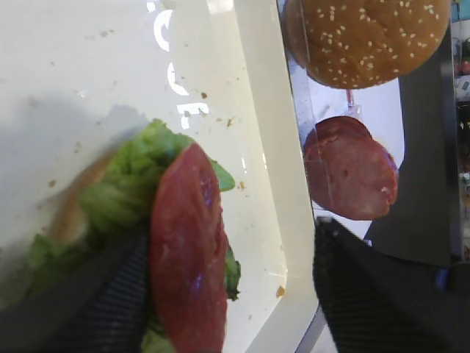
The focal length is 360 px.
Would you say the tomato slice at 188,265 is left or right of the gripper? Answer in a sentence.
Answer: Compared with the jaws, the tomato slice at 188,265 is off to the left.
